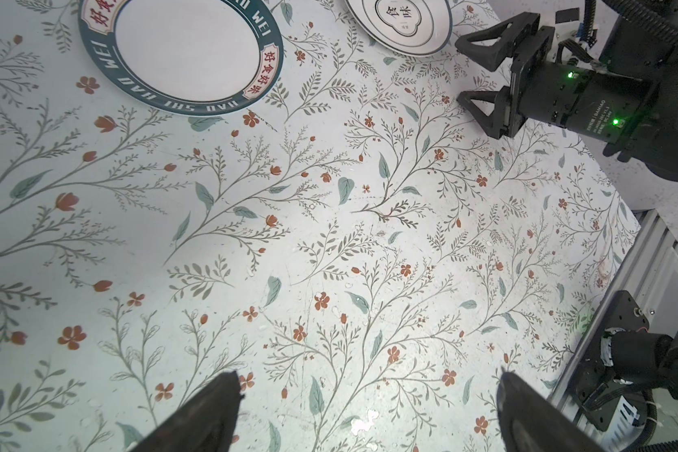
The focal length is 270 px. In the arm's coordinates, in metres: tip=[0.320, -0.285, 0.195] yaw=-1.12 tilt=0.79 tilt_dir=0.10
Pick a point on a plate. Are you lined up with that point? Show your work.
Plate: at (188, 48)
Going straight down, the gripper lands at: (302, 338)
Offset right in the image: about -0.133 m
Offset up in the image: about 0.278 m
Image right, in the arm's axes = (cos(yaw), sin(yaw)) = (cos(-1.12), sin(-1.12)) = (0.436, -0.900)
Image up, in the arm's axes = (-sin(yaw), cos(yaw)) = (0.900, 0.436)
Move = offset right * image right + offset up * image up = -0.133 * (0.436, -0.900) + 0.278 * (0.900, 0.436) = (0.192, 0.241) m
Target = tip + move = (0.320, -0.285) + (0.192, 0.241) = (0.512, -0.044) m
Distance to move = sqrt(0.192^2 + 0.241^2) = 0.308 m
Lined up (within 0.02 m)? 0.308 >= 0.02, so no
